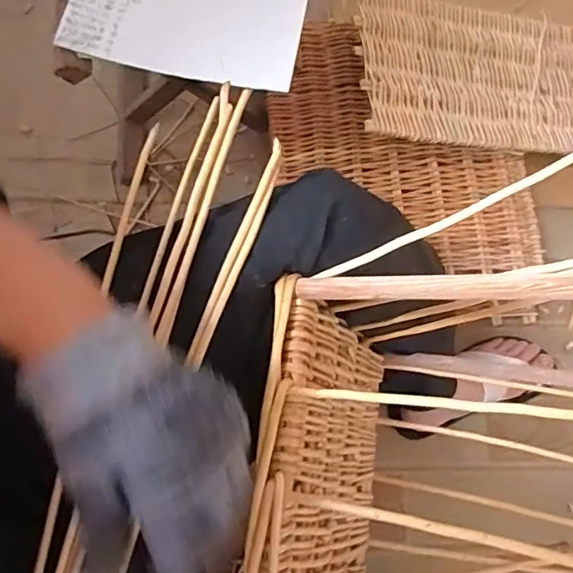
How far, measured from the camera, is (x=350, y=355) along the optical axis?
0.485 metres

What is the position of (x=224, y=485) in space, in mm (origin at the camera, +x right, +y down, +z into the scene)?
(-28, 91, 250)

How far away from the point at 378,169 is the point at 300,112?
0.142 m

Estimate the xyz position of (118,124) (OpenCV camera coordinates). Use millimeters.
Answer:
(-268, -260, 842)

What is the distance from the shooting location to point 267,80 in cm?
53.7

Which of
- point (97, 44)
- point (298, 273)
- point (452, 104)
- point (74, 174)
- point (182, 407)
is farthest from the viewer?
point (74, 174)

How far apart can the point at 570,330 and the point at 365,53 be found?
492mm

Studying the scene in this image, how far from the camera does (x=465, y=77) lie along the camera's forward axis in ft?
2.515

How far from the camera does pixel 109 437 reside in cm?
22.6

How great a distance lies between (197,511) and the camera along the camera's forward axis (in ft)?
0.783

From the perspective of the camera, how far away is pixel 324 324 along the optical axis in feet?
1.392

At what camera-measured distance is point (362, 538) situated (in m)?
0.516

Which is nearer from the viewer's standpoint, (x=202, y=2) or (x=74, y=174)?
(x=202, y=2)

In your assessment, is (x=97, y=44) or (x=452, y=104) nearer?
(x=97, y=44)

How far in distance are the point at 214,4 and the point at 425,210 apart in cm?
38.1

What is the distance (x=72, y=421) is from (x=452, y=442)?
25.06 inches

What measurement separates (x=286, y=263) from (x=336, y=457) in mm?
189

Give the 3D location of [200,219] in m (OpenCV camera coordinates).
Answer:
(-0.061, -0.048, 0.375)

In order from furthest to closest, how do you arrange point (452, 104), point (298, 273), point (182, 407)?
1. point (452, 104)
2. point (298, 273)
3. point (182, 407)

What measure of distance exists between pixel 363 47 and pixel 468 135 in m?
0.192

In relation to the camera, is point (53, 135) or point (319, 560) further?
point (53, 135)

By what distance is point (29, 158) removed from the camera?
827 millimetres

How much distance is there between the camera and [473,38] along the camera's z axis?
78.4 cm
